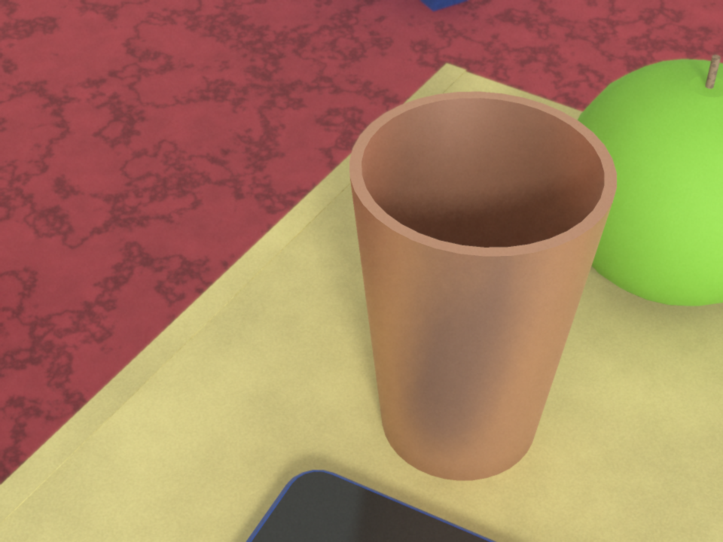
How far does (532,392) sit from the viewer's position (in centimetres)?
32.3

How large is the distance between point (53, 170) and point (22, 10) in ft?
1.926

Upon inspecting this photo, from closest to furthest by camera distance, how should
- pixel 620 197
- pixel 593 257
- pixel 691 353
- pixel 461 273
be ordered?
pixel 461 273 → pixel 593 257 → pixel 620 197 → pixel 691 353

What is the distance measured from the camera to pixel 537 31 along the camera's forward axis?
2605mm

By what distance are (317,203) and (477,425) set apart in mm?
136

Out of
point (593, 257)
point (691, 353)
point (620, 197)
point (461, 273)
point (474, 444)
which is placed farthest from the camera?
point (691, 353)

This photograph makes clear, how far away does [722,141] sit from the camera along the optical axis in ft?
1.148

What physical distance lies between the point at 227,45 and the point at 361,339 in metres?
2.244

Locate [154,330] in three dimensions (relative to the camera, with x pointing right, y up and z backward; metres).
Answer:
(-0.329, -0.095, -1.939)

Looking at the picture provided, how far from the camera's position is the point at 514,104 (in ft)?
1.047

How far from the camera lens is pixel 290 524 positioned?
0.324 metres

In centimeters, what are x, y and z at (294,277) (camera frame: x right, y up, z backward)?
(-2.3, -0.2, -40.7)

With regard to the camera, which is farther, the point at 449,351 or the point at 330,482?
the point at 330,482

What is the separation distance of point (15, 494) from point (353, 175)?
5.33 inches

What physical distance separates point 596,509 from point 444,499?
1.65 inches

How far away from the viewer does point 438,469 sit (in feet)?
1.126

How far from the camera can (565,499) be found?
341 millimetres

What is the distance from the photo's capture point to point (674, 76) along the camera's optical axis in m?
0.368

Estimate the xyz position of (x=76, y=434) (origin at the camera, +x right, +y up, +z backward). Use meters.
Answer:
(-0.083, -0.048, -0.356)

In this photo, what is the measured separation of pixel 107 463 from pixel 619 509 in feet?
0.477

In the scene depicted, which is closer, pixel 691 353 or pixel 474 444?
pixel 474 444

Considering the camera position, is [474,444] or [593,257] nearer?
[593,257]

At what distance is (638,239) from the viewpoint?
36.0 cm
